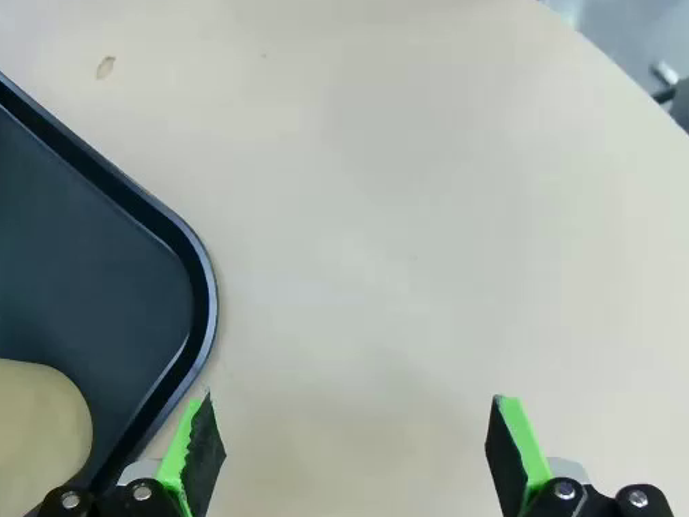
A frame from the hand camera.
Point (566, 18) or point (10, 217), which one's closer?
1: point (566, 18)
2: point (10, 217)
2

What's the depth of point (545, 298) in this frame?
1: 269 millimeters
2: 587 millimeters
3: 124 millimeters
1

Distance between point (545, 298) and point (287, 281) please
1: 146 millimeters
2: 243 millimeters
3: 88 millimeters
4: 405 millimeters
1

Is point (287, 281) farther from the camera than point (620, 116)?
1: No
2: Yes
1

